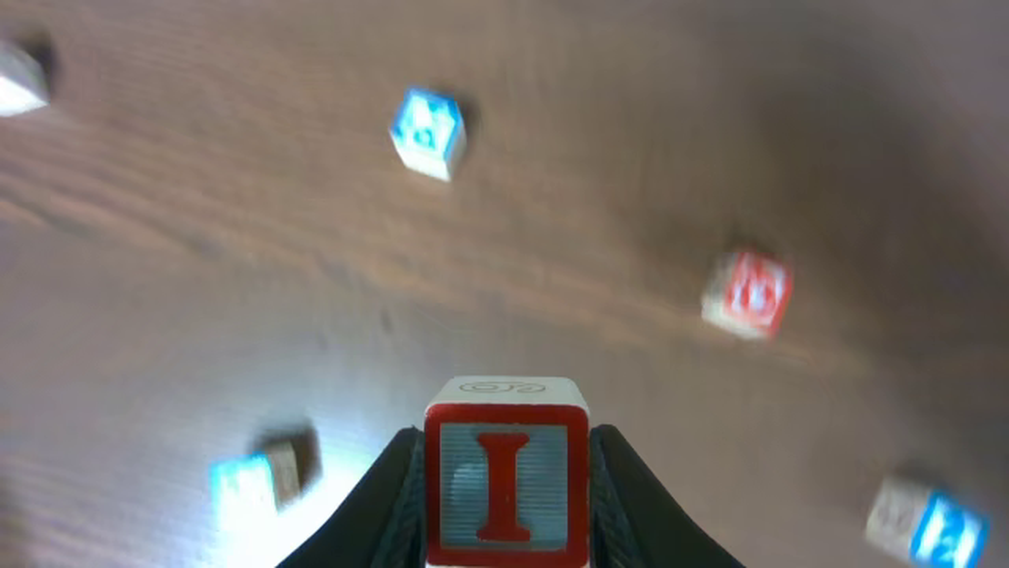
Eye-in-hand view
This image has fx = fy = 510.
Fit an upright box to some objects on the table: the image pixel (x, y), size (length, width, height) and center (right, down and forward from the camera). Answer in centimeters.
blue and white block: [248, 491], [3.5, 3.4, 2.8], [-12.9, 10.6, 26.7] cm
red and white block: [748, 295], [4.0, 3.7, 3.1], [12.7, 0.7, 27.6] cm
blue and white block: [428, 131], [4.0, 3.8, 3.0], [-4.1, -8.1, 29.0] cm

